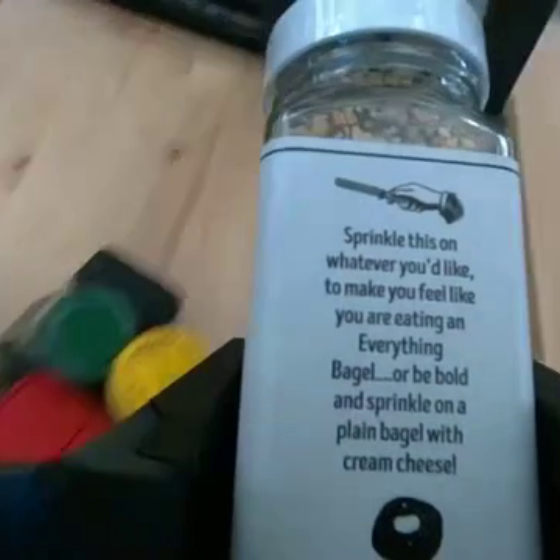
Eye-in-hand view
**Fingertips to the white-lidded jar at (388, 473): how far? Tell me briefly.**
The distance separating the white-lidded jar at (388, 473) from the fingertips is 42 mm.

